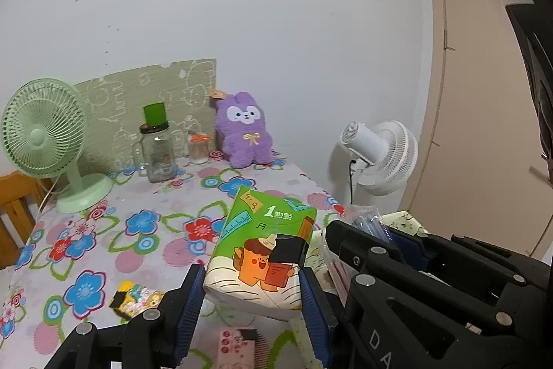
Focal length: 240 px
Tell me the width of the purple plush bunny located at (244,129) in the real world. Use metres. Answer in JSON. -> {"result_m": 0.128}
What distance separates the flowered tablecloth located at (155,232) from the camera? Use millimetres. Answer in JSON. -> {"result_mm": 396}
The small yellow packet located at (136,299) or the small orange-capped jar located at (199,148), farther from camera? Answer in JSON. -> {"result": "small orange-capped jar"}
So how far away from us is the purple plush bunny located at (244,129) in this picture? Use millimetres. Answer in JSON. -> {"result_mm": 572}
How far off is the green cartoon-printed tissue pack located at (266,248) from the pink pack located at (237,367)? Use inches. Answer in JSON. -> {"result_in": 6.7}
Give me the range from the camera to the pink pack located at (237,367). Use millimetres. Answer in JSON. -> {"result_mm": 207}
